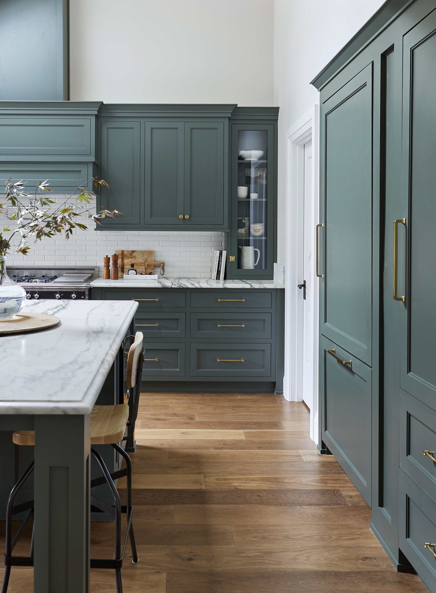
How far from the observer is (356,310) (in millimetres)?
2285

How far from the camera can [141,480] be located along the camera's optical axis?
259cm

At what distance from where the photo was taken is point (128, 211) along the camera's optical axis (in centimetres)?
433

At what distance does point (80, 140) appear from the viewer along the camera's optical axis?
4.17m

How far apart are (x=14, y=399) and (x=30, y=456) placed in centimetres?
112

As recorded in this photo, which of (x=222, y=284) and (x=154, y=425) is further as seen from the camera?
(x=222, y=284)

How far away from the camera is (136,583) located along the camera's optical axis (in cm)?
181

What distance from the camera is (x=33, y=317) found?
2217 millimetres

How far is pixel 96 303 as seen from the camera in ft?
9.30

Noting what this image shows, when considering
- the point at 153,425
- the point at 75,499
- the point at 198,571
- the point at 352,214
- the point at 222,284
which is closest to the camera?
the point at 75,499

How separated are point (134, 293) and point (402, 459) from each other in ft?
9.28

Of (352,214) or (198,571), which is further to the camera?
(352,214)

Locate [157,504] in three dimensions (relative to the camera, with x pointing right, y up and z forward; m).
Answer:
(-0.30, -1.04, 2.36)

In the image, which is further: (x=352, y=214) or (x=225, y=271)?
(x=225, y=271)

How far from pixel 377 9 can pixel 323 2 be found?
1.19m

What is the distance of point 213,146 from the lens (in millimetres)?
4297

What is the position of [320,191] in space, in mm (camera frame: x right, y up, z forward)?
(622, 636, 2871)

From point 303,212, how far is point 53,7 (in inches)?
121

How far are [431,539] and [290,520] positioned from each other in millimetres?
769

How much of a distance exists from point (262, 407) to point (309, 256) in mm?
1288

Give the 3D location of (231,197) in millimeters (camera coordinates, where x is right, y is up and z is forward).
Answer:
(126, 918, 4375)

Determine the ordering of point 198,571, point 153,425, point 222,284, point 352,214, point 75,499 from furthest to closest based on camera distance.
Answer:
point 222,284, point 153,425, point 352,214, point 198,571, point 75,499

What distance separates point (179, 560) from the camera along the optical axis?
1940 millimetres
